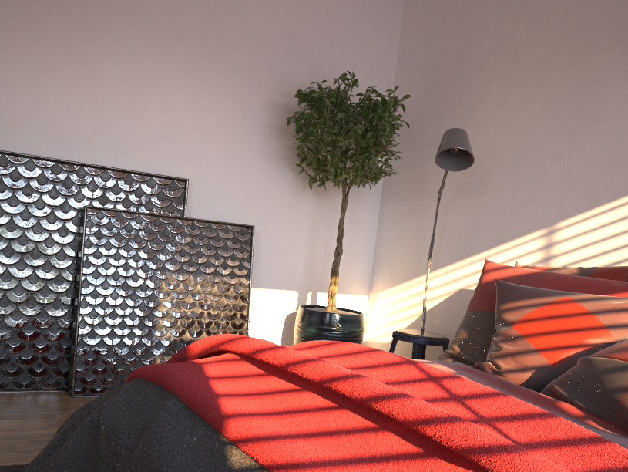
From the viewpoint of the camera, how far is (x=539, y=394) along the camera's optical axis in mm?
2281

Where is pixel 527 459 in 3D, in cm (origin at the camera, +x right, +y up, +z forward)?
(39, -41, 123)

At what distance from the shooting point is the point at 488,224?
4.02 meters

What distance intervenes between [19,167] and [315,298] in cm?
206

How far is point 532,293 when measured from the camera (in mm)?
2806

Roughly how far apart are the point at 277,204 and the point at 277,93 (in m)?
0.71

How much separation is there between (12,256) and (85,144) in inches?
28.9

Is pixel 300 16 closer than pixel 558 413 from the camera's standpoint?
No

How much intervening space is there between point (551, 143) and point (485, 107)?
58cm

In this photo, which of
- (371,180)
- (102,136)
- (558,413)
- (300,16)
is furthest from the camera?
(300,16)

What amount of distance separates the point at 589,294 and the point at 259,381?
151cm

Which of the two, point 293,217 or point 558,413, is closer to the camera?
point 558,413

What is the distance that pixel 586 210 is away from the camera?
3.46 m

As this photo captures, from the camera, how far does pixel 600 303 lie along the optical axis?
268 centimetres

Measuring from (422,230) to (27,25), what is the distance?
8.57 feet

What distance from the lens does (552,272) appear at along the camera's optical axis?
3041 mm

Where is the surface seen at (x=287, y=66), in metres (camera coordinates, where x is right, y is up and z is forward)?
(-0.17, 1.09, 4.46)

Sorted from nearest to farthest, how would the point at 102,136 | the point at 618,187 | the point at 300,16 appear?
the point at 618,187
the point at 102,136
the point at 300,16

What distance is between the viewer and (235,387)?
1.94m

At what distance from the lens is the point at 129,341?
374cm

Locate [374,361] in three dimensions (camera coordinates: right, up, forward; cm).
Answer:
(19, -39, 211)

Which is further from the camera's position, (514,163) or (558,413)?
(514,163)

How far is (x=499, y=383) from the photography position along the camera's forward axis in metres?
2.42
